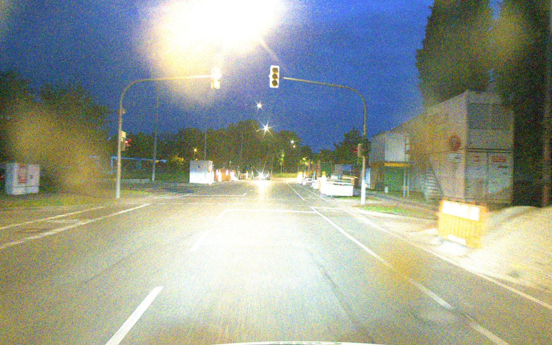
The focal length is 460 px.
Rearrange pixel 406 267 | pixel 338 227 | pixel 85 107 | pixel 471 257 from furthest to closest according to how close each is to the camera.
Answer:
pixel 85 107 → pixel 338 227 → pixel 471 257 → pixel 406 267

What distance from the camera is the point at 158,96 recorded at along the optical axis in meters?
47.2

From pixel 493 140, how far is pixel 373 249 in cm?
1711

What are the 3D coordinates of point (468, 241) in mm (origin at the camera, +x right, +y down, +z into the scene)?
(3842, 1392, 9510)

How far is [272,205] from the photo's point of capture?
19.5m

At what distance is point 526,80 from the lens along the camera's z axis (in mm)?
23685

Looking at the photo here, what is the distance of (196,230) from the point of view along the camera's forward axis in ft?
37.3

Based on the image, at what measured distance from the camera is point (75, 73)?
29859 mm

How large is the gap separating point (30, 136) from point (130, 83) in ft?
20.7

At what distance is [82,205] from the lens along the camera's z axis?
18.5 m

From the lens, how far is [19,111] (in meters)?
23.8

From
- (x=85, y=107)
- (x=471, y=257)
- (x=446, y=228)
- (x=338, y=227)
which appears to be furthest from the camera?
(x=85, y=107)

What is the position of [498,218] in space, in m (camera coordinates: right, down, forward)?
(4.67, 1.01, 9.97)

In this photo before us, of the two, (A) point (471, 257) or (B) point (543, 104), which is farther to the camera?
(B) point (543, 104)

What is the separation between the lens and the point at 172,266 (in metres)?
7.13

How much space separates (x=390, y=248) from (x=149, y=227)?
5.98 meters

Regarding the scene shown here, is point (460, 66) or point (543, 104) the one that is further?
point (460, 66)

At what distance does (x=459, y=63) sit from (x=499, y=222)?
25.4 metres

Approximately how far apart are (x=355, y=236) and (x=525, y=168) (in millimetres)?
17079

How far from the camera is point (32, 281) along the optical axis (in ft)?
20.4

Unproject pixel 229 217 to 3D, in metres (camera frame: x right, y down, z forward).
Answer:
(-1.57, 1.40, 14.32)

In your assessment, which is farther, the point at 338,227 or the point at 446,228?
the point at 338,227

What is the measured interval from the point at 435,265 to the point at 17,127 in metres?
22.6
